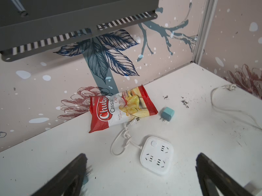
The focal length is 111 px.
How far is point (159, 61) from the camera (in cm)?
64.7
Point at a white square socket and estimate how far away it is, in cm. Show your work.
Pixel: (157, 156)
Opposite edges: (142, 150), (172, 161)
Span in pixels = √((172 - 142)² + (161 - 150)²) = 32 px
Real span ≈ 9.9 cm
Distance from the camera = focal length × real span / span in pixels = 111 × 9.9 / 32 = 34.3 cm
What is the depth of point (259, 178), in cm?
31.4
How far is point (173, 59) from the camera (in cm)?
68.9
